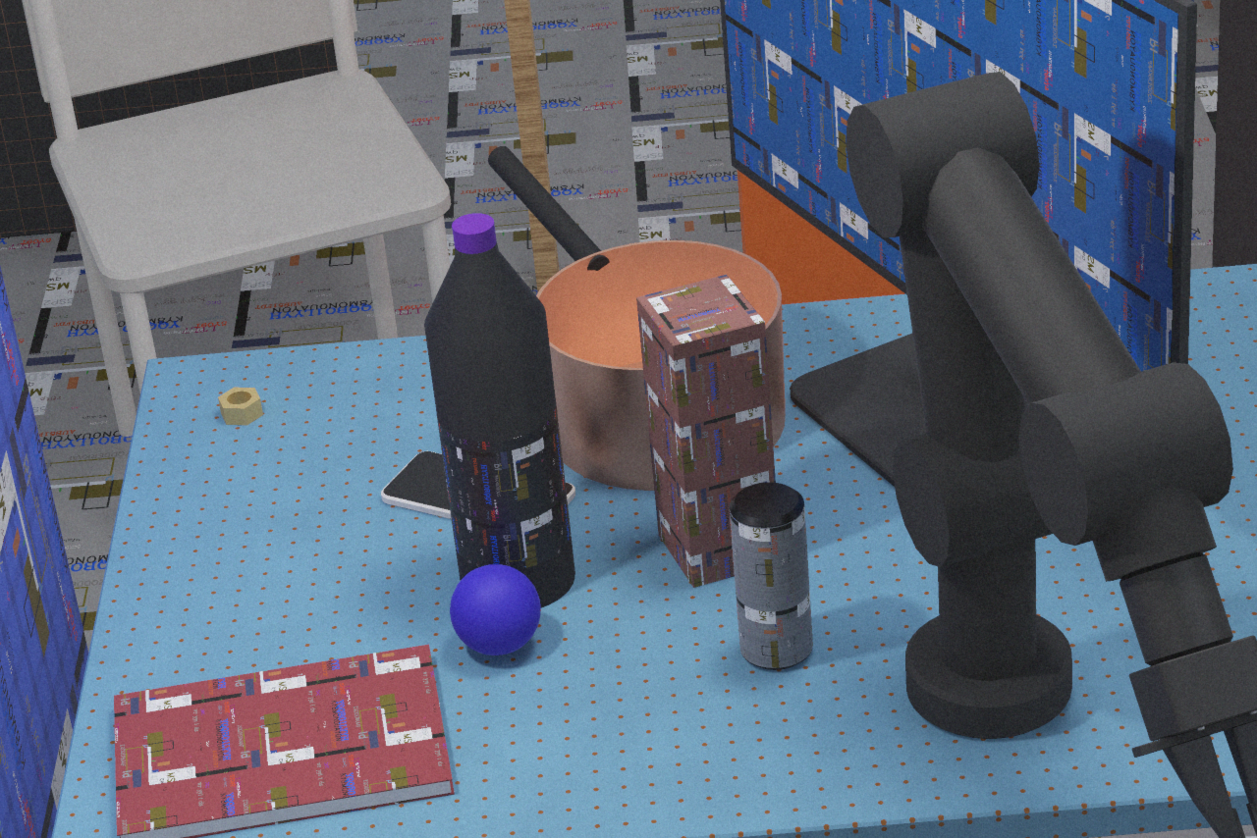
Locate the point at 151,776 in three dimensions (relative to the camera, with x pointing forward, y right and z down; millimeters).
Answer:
(2073, -334, 251)

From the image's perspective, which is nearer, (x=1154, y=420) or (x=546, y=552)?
(x=1154, y=420)

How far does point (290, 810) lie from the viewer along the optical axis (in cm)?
203.8

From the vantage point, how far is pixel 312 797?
6.694 ft

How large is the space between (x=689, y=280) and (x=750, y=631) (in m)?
0.428

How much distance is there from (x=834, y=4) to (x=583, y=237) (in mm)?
297

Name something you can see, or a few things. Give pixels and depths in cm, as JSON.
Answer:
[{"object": "can", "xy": [771, 575], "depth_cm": 208.8}, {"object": "nut", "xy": [241, 406], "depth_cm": 246.6}]

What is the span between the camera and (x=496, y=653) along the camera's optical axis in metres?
2.158

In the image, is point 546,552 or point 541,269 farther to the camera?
point 541,269

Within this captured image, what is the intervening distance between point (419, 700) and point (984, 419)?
465 mm

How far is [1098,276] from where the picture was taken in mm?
2102

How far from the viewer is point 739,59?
8.167 feet

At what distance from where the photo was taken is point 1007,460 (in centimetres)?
196.4

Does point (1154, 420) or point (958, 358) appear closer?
point (1154, 420)

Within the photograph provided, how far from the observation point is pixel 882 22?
2.255 m

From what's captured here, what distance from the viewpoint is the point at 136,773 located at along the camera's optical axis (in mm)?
2078

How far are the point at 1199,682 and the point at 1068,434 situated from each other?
163mm

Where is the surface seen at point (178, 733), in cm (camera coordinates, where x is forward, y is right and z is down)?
(211.2, -32.1, 22.4)
